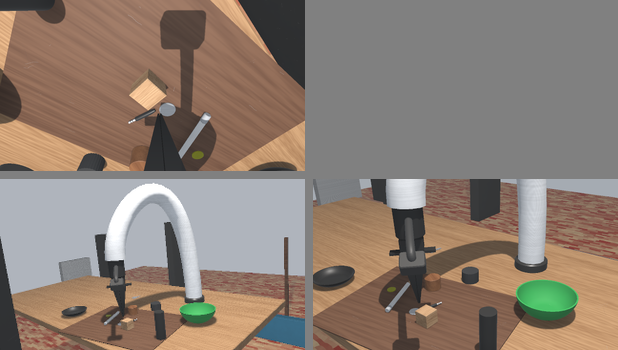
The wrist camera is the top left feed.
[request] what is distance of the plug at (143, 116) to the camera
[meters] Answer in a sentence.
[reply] In this image, the depth of the plug at (143, 116) is roughly 0.214 metres.
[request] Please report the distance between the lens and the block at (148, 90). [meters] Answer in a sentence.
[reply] The camera's distance to the block at (148, 90) comes out to 0.162 metres.
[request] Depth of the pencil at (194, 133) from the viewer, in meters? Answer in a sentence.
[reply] The distance between the lens and the pencil at (194, 133) is 0.225 metres.
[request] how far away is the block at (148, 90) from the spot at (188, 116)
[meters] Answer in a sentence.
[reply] The 3D distance between the spot at (188, 116) and the block at (148, 90) comes to 0.095 metres.
